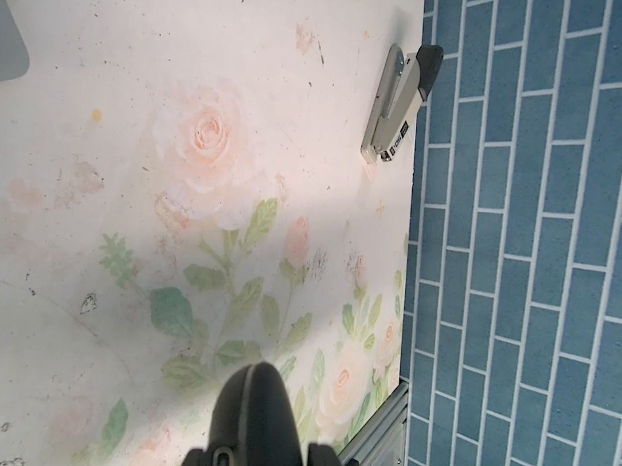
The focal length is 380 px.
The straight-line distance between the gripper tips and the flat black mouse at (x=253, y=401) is 0.6in.
